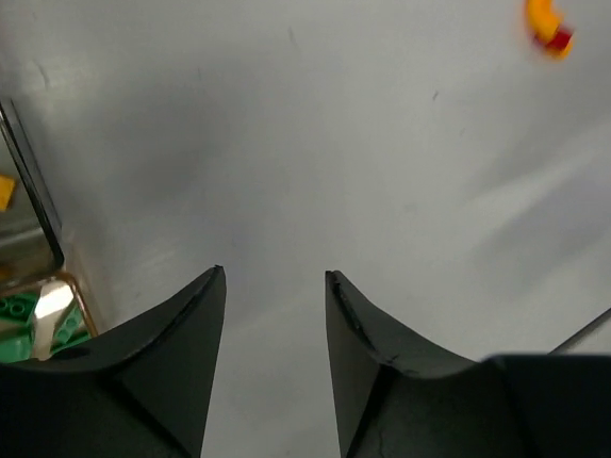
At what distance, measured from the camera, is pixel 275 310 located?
29.7 cm

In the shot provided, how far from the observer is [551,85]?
14.79 inches

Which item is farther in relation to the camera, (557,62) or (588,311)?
(588,311)

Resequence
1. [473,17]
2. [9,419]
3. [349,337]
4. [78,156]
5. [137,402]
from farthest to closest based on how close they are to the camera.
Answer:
[473,17] > [78,156] > [349,337] > [137,402] > [9,419]

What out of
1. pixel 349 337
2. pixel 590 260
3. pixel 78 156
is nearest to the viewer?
pixel 349 337

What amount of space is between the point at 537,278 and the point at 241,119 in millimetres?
344

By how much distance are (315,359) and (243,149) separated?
0.17m

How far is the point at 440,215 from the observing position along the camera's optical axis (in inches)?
13.72

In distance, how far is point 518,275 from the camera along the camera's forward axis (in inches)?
16.28

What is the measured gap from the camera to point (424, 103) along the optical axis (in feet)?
1.04

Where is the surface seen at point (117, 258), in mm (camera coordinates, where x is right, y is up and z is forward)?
(-111, -17, 241)

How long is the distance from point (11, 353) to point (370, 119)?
0.856ft

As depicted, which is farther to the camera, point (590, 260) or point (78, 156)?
point (590, 260)

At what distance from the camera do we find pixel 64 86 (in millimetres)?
210

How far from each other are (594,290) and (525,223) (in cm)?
16.5

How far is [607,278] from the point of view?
1.602 ft

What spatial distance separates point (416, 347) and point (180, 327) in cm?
5.2

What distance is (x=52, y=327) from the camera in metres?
0.22

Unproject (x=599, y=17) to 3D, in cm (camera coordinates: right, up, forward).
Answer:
(26.7, 19.2, 38.4)

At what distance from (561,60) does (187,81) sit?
33.2 cm

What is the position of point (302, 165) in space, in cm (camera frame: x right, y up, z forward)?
(-0.2, 4.3, 28.2)

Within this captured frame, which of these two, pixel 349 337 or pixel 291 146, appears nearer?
pixel 349 337

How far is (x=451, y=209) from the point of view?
1.159 ft
